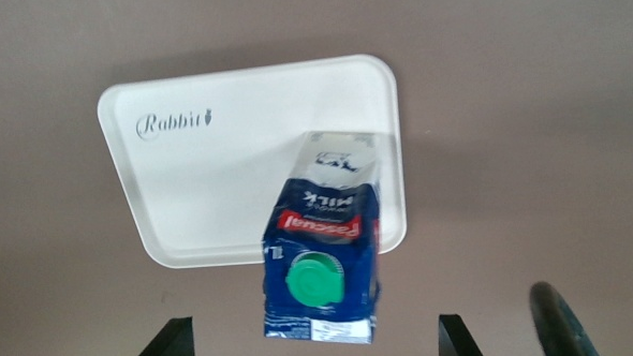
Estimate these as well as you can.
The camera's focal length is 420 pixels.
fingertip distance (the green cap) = 8 centimetres
